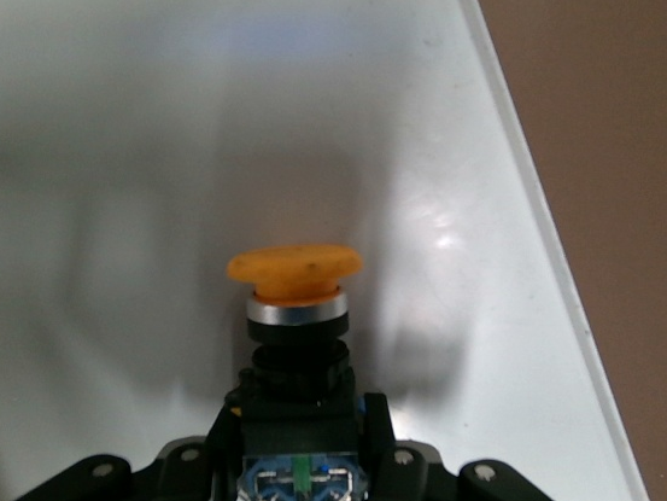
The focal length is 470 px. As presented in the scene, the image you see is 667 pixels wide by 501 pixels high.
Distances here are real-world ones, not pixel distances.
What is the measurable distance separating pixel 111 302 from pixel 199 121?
68mm

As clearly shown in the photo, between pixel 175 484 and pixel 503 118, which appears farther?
pixel 503 118

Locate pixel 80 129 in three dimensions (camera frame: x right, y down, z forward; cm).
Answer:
(-8.3, -3.9, 15.3)

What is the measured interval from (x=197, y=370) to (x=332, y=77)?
0.352 feet

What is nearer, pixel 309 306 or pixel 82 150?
pixel 309 306

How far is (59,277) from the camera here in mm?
159

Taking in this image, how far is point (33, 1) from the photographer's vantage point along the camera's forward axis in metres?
0.148

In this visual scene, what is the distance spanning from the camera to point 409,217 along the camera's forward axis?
0.153 m

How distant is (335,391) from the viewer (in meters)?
0.136

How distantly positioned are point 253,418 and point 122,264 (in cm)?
6.9

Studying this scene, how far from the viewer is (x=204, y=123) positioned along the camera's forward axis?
0.151m

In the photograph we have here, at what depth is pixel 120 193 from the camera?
0.508ft

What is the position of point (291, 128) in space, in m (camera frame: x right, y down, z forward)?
(-0.014, -0.039, 0.151)

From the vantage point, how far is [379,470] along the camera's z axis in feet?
0.365

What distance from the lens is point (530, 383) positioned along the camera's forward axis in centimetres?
15.9

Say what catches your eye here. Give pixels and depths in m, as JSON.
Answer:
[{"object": "white drawer floor", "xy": [134, 176], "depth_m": 0.154}, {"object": "button", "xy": [296, 363], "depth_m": 0.136}]

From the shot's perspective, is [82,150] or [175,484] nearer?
[175,484]

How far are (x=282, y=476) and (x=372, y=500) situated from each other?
0.162 feet
